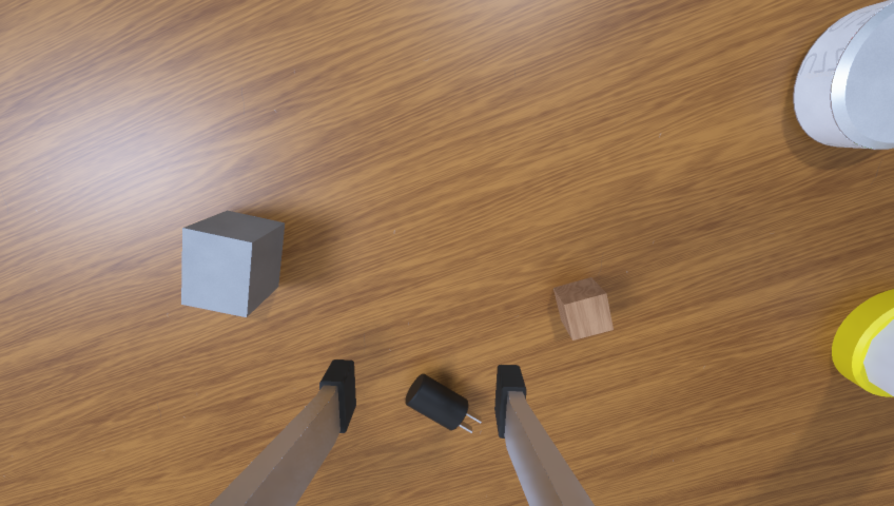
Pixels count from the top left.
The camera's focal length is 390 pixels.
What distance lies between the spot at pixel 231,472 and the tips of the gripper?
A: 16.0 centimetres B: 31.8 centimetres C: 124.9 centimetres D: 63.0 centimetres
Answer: B
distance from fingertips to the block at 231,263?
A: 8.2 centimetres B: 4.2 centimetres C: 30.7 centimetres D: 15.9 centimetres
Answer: D
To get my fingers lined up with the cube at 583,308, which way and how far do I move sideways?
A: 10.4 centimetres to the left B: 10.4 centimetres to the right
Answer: B
